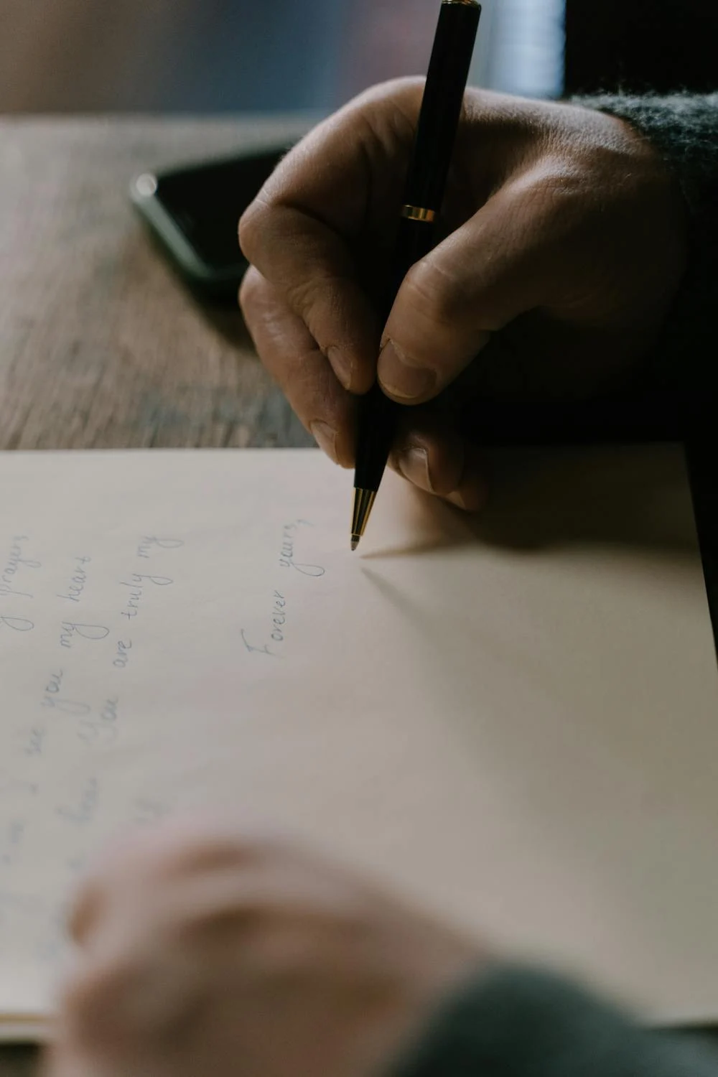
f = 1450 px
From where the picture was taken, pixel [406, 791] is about 28cm away.
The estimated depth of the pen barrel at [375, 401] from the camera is 33cm.
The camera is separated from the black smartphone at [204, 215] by 41cm.
